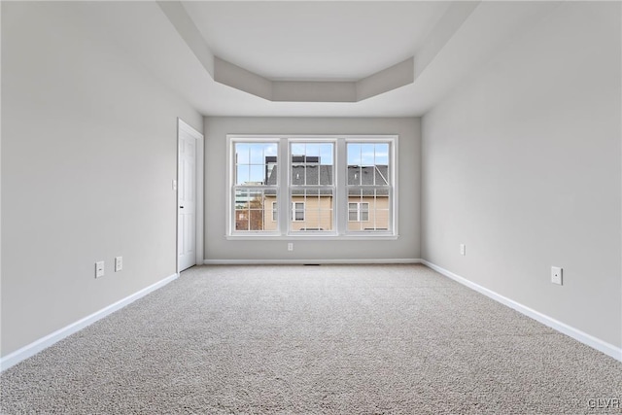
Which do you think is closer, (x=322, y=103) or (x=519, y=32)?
(x=519, y=32)

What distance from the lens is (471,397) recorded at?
1.38 meters

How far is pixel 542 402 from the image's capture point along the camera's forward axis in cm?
134

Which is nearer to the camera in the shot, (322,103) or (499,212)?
(499,212)

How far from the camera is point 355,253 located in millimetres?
4789

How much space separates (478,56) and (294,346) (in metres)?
2.94

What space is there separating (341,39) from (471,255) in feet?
8.60

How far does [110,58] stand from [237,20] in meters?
1.10

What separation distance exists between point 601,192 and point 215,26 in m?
3.20

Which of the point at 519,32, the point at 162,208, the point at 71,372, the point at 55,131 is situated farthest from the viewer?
the point at 162,208

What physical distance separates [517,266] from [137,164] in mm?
3528

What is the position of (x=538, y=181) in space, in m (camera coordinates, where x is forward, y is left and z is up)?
(2.34, -1.73, 0.20)

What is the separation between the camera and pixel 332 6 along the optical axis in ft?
8.36

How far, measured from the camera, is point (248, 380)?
153 centimetres

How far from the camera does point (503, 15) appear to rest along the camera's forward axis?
7.34 feet

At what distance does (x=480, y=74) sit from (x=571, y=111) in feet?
4.00

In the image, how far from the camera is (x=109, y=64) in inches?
98.8

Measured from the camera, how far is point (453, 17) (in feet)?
8.19

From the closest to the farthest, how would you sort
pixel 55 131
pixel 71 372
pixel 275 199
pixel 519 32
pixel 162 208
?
pixel 71 372, pixel 55 131, pixel 519 32, pixel 162 208, pixel 275 199

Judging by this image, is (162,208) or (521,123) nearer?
(521,123)

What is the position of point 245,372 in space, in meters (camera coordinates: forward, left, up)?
(1.60, 0.34, -0.86)

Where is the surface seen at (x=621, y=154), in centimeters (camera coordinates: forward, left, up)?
(173, -175, 30)

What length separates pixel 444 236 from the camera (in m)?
4.00
